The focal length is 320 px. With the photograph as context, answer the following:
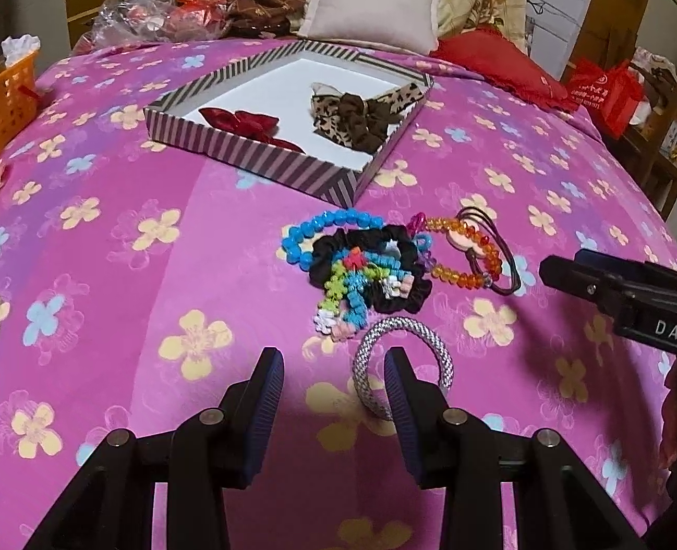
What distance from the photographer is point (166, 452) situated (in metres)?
0.066

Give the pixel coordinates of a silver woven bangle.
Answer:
(445, 357)

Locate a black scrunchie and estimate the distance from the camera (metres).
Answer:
(403, 297), 0.180 metres

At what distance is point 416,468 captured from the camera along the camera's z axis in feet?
0.223

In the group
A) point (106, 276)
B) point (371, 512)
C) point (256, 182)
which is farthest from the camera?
point (256, 182)

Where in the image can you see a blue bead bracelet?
[330,227]

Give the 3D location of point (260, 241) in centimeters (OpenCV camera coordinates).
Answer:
(-5.2, -2.2, 20.7)

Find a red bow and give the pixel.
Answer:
[246, 122]

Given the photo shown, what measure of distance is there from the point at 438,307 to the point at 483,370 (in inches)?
1.94

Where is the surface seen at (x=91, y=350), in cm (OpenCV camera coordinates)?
(-14.3, 4.4, 14.2)

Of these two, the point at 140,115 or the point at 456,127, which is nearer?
the point at 140,115

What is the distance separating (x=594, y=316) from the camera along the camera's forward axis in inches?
8.39

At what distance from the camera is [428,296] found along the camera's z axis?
0.200 m

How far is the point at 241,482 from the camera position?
2.53 inches

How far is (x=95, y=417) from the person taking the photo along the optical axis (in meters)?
0.121

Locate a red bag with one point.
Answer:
(606, 91)

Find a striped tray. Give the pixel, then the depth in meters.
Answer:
(252,154), 0.226 meters

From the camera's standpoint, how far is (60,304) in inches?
6.00

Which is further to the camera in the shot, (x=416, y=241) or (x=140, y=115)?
(x=140, y=115)

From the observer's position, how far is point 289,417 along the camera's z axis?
0.144m

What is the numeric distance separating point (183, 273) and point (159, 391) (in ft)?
0.247

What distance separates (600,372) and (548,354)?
0.198 feet

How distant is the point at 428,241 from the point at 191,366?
0.163 metres
